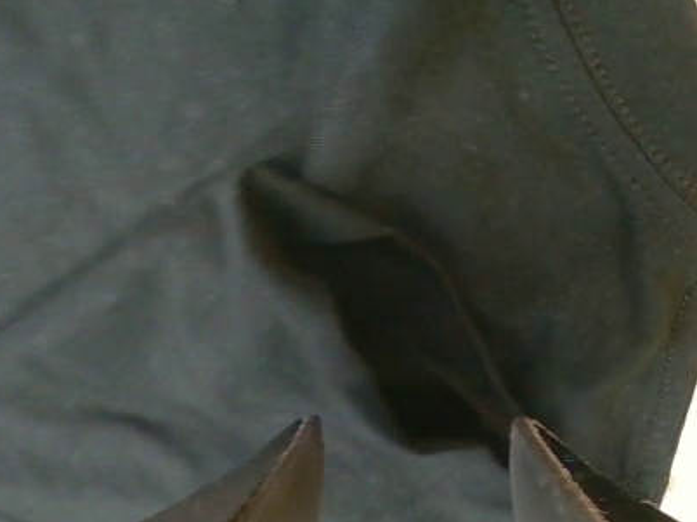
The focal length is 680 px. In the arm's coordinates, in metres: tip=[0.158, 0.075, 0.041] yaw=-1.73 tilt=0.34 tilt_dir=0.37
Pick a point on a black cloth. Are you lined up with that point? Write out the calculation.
Black cloth: pixel (201, 188)
Where the gripper would land: (436, 363)
Offset right in the image ~ -0.055 m
Offset up in the image ~ 0.043 m
Image right, in the arm's axes = (cos(yaw), sin(yaw)) = (cos(-1.73), sin(-1.73)) = (-0.159, -0.987)
Image up, in the arm's axes = (-sin(yaw), cos(yaw)) = (0.987, -0.159)
Move = offset right * image right + offset up * image up = -0.055 * (-0.159, -0.987) + 0.043 * (0.987, -0.159) = (0.051, 0.047) m
Goal = tip + move = (0.158, 0.075) + (0.051, 0.047) = (0.209, 0.122) m
Distance to move = sqrt(0.051**2 + 0.047**2) = 0.069 m
Lined up (within 0.02 m)? 0.069 >= 0.02, so no
